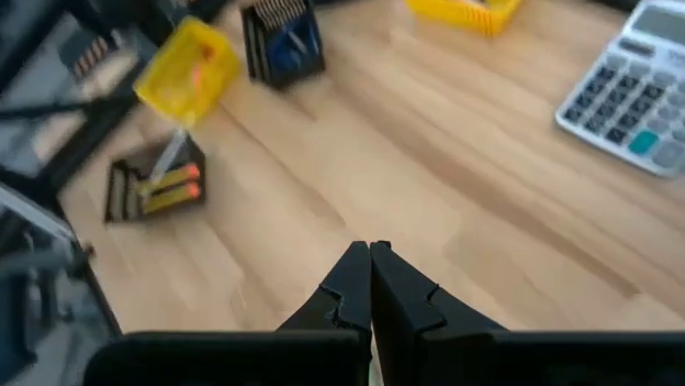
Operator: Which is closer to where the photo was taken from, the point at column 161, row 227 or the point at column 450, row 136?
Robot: point at column 450, row 136
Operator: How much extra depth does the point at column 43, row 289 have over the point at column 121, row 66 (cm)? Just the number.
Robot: 45.4
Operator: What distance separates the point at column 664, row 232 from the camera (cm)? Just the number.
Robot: 32.6
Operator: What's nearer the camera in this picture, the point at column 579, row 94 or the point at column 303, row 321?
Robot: point at column 303, row 321
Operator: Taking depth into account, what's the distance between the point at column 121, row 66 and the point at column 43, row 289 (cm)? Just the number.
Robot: 91.9
